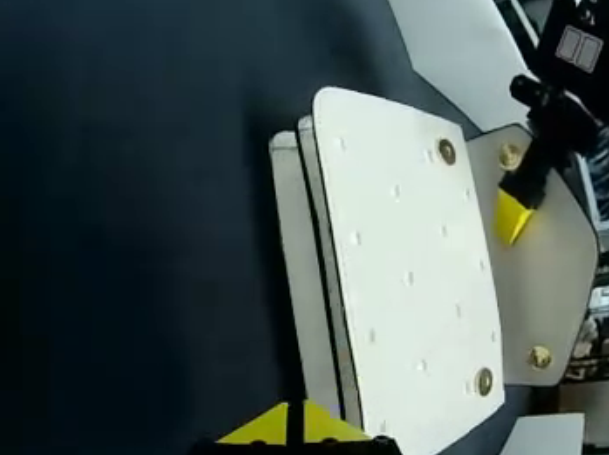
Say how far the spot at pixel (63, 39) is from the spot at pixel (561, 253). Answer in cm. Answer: Straight line: 32.1 cm.
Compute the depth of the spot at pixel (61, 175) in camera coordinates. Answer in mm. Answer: Depth: 128 mm.
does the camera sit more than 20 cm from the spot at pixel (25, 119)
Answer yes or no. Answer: No.
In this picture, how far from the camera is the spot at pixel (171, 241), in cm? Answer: 16.0 cm from the camera.
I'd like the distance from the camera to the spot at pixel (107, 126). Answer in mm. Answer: The spot at pixel (107, 126) sits about 147 mm away.
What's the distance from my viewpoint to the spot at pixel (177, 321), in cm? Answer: It's about 15.2 cm away.
